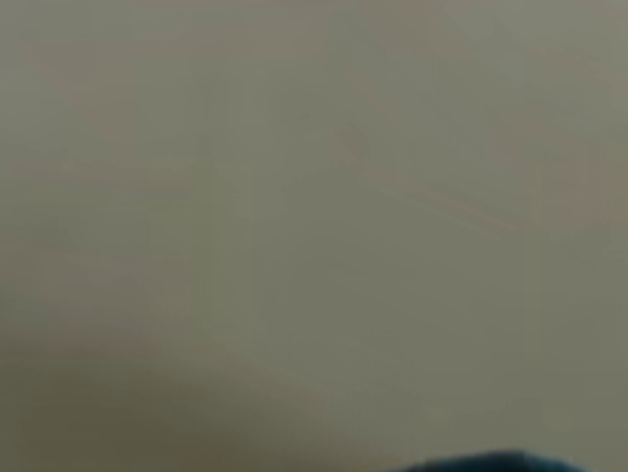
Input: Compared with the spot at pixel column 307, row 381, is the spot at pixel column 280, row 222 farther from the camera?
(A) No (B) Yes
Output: (A) No
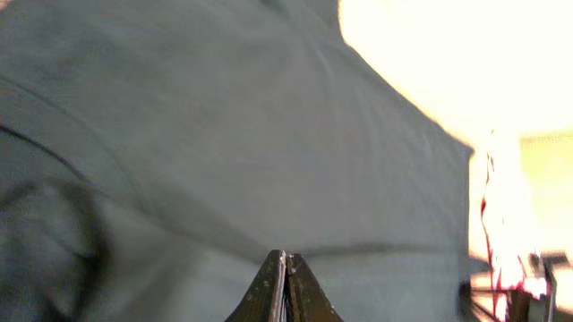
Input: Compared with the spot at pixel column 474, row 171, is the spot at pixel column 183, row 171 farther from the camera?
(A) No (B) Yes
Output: (A) No
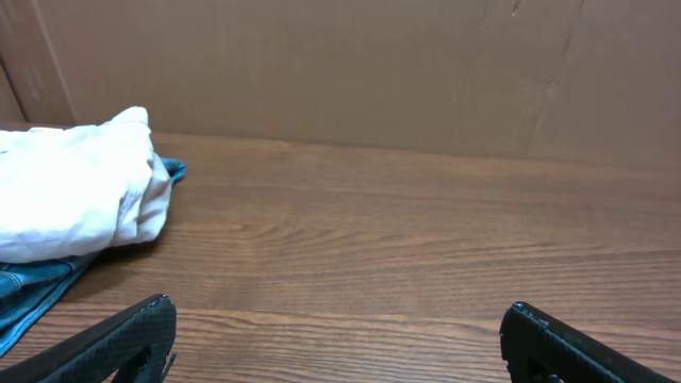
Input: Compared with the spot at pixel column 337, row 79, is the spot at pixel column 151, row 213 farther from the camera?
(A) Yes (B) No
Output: (B) No
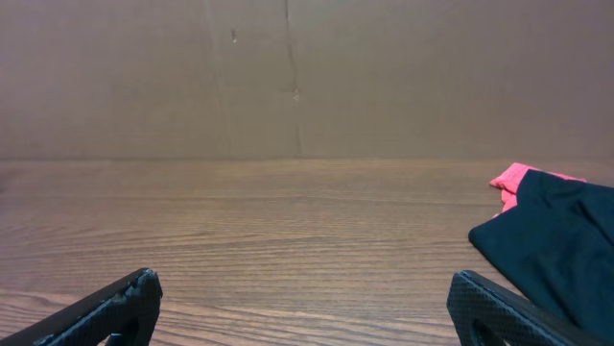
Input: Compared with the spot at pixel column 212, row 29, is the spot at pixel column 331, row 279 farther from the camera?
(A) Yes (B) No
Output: (B) No
